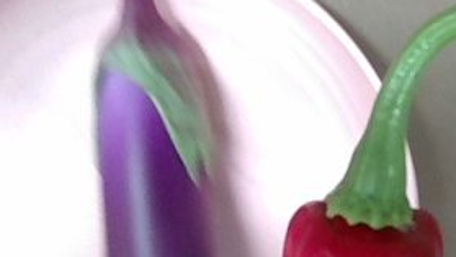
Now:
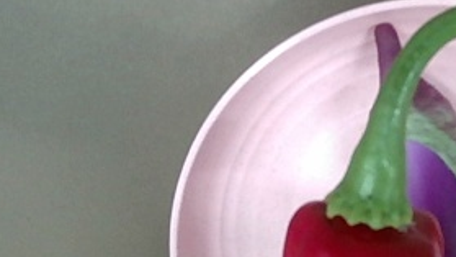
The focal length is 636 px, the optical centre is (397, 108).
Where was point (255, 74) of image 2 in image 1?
out of view
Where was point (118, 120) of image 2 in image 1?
out of view
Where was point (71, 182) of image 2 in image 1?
out of view
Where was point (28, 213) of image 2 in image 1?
out of view
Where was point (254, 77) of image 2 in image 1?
out of view
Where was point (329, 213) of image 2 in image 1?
on the gripper
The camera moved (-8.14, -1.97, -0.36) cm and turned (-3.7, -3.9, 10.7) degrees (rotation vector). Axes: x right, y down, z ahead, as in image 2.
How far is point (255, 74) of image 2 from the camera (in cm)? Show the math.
Match in image 1: out of view, so can't triangulate
Estimated depth ≈ 22.4 cm
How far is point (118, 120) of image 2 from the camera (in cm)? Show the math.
Match in image 1: out of view, so can't triangulate
Estimated depth ≈ 25.7 cm
